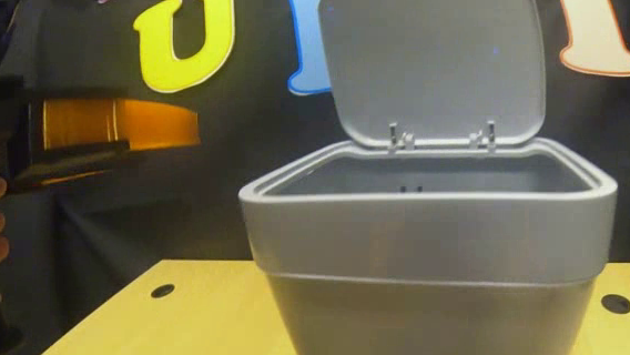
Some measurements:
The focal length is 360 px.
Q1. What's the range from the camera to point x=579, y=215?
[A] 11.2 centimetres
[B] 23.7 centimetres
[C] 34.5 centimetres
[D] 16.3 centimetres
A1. A

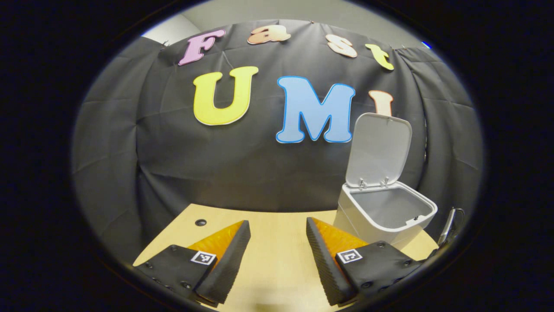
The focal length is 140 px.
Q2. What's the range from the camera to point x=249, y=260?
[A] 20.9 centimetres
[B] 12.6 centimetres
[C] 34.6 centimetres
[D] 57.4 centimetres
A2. C

